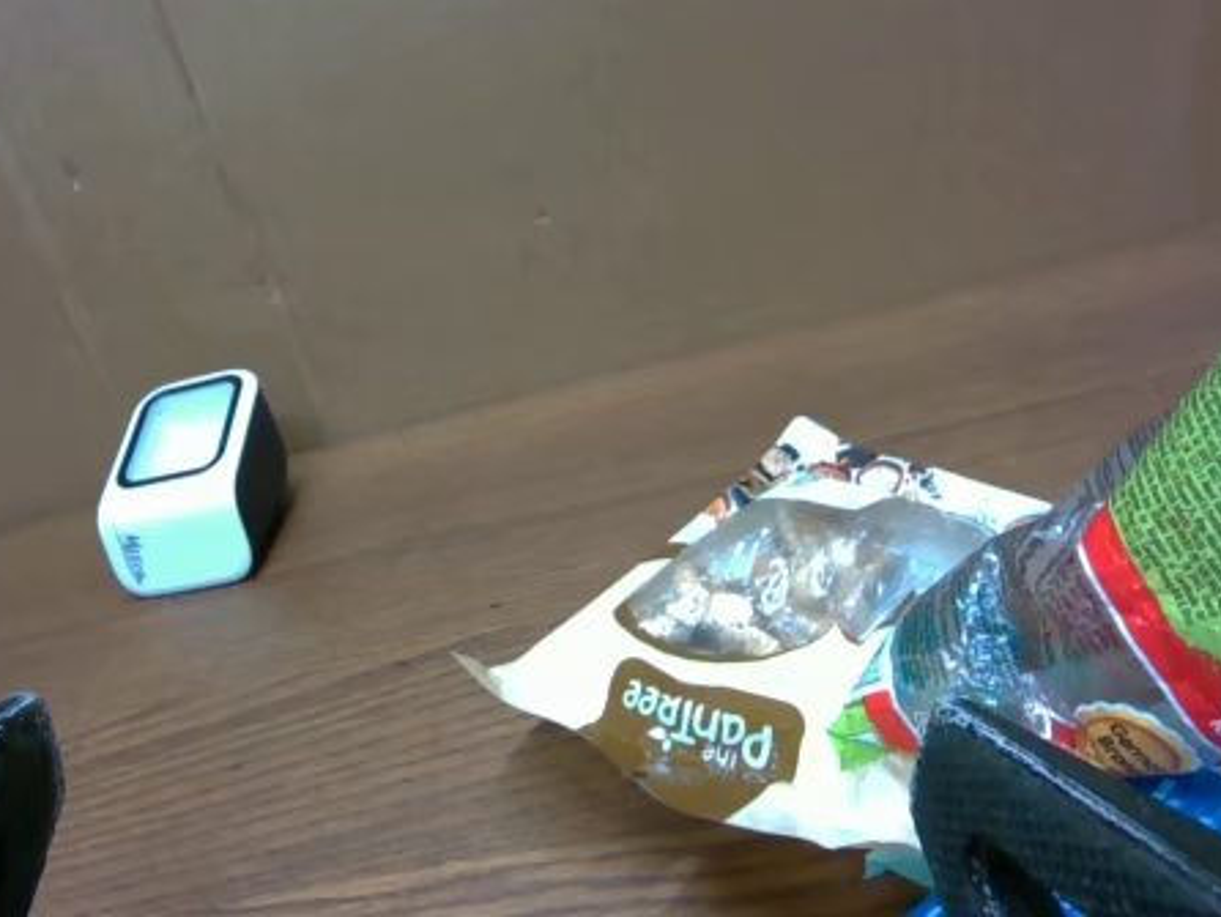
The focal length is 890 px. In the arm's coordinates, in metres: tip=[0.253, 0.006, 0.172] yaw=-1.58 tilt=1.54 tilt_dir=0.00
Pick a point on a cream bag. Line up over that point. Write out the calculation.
Cream bag: pixel (765, 650)
Going straight down, the gripper lands: below the image
Gap right in the image ≈ 0.057 m
Gap up in the image ≈ 0.176 m
Image right, in the arm's axes = (cos(yaw), sin(yaw)) = (cos(-1.58), sin(-1.58)) = (-0.009, -1.000)
Image up, in the arm's axes = (-sin(yaw), cos(yaw)) = (1.000, -0.009)
Move = gap right · image right + gap up · image up = 0.057 · (-0.009, -1.000) + 0.176 · (1.000, -0.009) = (0.175, -0.059) m
Goal = tip + move = (0.253, 0.006) + (0.175, -0.059) = (0.428, -0.053) m
Length of the move = √(0.175² + (-0.059)²) = 0.185 m
Lined up before moving (within 0.02 m)? 0.185 ≥ 0.02, so no
